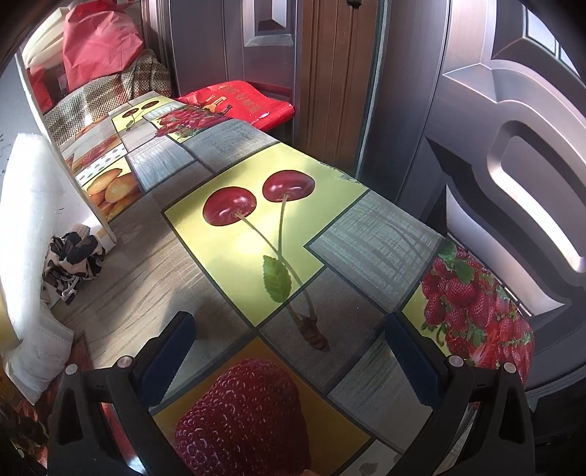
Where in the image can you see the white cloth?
(41,351)

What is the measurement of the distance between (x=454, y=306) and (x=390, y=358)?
2.13 inches

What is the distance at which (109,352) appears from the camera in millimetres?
93

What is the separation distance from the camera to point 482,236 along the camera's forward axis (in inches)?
12.30

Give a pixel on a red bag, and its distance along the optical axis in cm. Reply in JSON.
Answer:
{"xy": [237, 101], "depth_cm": 52.0}

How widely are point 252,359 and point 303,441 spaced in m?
0.049

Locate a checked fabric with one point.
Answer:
(103, 91)

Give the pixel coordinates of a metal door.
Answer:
[512,165]

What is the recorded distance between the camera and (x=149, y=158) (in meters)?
0.205

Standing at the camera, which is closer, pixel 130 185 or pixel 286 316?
pixel 286 316

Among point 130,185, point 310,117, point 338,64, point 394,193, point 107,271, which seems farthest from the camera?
point 394,193

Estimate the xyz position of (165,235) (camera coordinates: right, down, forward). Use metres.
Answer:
(-0.089, -0.009, 0.145)

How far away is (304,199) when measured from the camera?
0.519 feet

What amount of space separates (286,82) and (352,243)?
1.722 feet

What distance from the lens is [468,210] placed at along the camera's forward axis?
12.27 inches

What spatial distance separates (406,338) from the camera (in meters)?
0.083

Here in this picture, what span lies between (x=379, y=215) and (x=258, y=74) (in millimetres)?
610

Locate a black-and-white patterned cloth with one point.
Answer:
[73,257]

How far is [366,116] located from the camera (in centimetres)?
25.3

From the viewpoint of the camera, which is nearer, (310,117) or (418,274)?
(418,274)

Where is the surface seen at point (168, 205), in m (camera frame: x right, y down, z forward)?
(-0.098, -0.034, 0.162)

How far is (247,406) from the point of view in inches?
3.36
